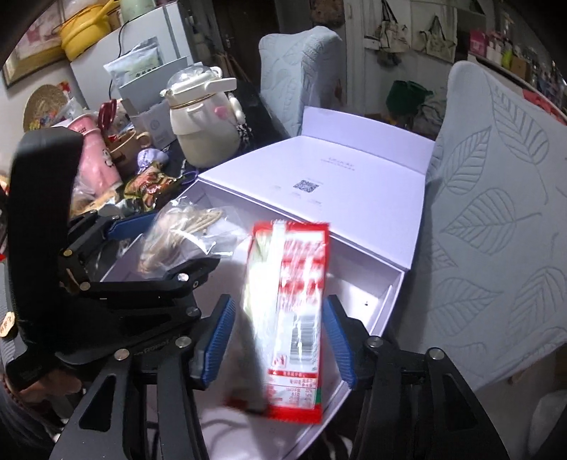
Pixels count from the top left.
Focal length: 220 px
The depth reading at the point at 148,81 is 13.1 inches.
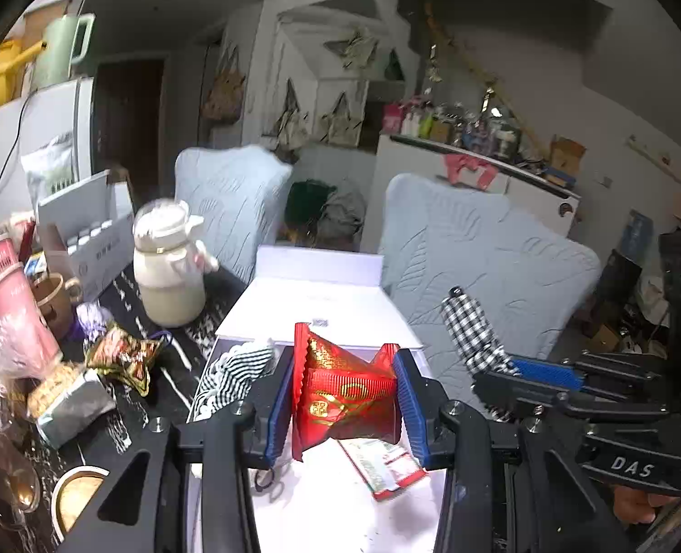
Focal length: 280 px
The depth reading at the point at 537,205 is 43.0 inches.
